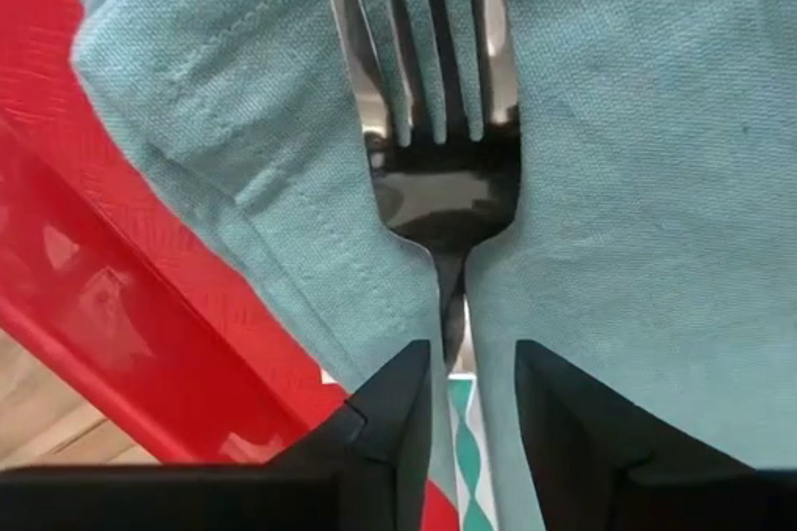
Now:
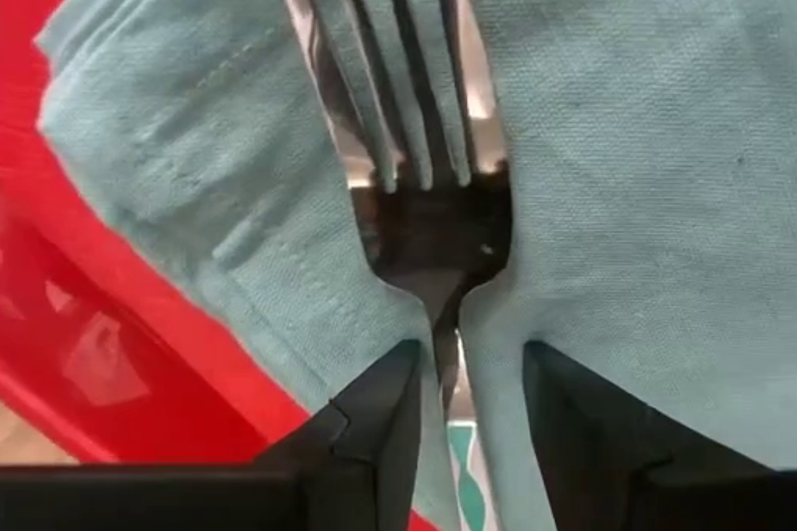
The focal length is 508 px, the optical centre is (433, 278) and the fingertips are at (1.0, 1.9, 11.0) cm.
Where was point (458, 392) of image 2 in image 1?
[460, 347]
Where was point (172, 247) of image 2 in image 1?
[197, 191]
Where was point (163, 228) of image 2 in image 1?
[190, 170]
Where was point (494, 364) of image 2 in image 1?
[497, 324]
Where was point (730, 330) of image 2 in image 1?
[725, 294]
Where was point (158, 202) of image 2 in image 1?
[187, 142]
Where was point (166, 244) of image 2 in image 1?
[191, 187]
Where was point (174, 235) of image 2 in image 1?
[200, 178]
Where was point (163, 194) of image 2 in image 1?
[193, 134]
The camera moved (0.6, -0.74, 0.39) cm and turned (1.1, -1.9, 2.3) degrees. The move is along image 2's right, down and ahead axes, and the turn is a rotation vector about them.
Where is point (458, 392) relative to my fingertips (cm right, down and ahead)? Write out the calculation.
In image 1: (460, 347)
Lens distortion: small
Without the rotation = (460, 347) rotated by (-1.1, 1.9, -2.3) degrees = (480, 356)
Parallax in y = 356 − 392 = -36 px
Pixels from centre = 356 − 278 = 78 px
Depth = (focal length × move down − pixels from centre × move ahead) / parallax = (508 × (-0.74) − 78 × 0.39) / (-36) = (-375.92 − 30.42) / (-36) = -406.34 / (-36) = 11.3 cm
Right of the camera = (x − centre x) × depth / focal length = (458 − 433) × 11.3 / 508 = 0.6 cm
Down from the camera = (y − centre y) × depth / focal length = (392 − 278) × 11.3 / 508 = 2.5 cm
Offset = (right, down, depth) − fingertips = (0.6, 2.5, 11.3) − (1.0, 1.9, 11.0) = (-0.4, 0.6, 0.3) cm
Is that point where the fingertips would close? yes
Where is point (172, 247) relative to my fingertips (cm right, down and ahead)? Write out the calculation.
In image 1: (197, 191)
Lens distortion: small
Without the rotation = (197, 191) rotated by (-1.1, 1.9, -2.3) degrees = (215, 211)
Parallax in x = 215 − 172 = 43 px
Pixels from centre = 215 − 433 = -218 px
Depth = (focal length × move right − pixels from centre × move ahead) / parallax = (508 × 0.6 − (-218) × 0.39) / 43 = (304.8 − (-85.02)) / 43 = 389.82 / 43 = 9.1 cm
Right of the camera = (x − centre x) × depth / focal length = (172 − 433) × 9.1 / 508 = -4.7 cm
Down from the camera = (y − centre y) × depth / focal length = (247 − 278) × 9.1 / 508 = -0.6 cm
Offset = (right, down, depth) − fingertips = (-4.7, -0.6, 9.1) − (1.0, 1.9, 11.0) = (-5.7, -2.5, -1.9) cm
Is that point where the fingertips would close? no
